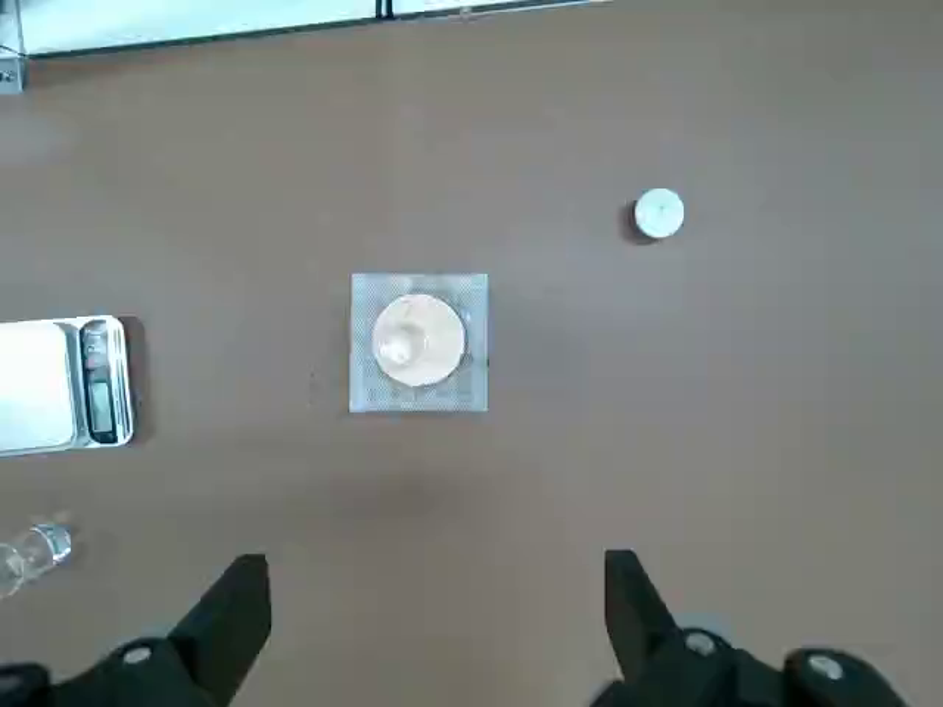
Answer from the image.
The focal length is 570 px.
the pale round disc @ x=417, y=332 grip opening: 3.2 inches
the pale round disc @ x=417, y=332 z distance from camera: 20.2 inches
